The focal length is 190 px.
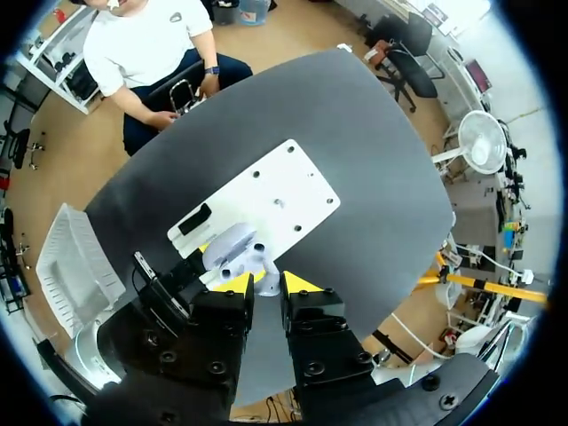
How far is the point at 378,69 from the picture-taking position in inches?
50.97

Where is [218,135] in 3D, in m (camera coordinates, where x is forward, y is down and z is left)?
(0.334, -0.138, 0.106)

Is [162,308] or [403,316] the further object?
[403,316]

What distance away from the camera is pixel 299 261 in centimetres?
33.9

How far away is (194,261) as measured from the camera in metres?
0.142

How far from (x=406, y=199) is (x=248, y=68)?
2.564ft

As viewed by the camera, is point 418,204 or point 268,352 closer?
point 268,352

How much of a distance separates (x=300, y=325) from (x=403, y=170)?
0.471 m

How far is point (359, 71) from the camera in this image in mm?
394

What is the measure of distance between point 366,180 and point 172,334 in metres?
0.421

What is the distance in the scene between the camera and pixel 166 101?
57.5 centimetres

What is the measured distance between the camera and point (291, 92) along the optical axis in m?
0.359

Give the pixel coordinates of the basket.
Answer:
(75, 257)

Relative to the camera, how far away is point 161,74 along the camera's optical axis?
541 millimetres

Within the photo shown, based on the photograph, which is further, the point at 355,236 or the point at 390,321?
the point at 390,321

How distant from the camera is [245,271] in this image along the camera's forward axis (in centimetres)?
14.1

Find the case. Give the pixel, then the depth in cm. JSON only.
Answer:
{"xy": [238, 249], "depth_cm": 13.8}

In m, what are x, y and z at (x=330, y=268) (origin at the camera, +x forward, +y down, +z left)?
(0.347, 0.122, -0.113)

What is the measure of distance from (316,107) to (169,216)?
0.375 metres
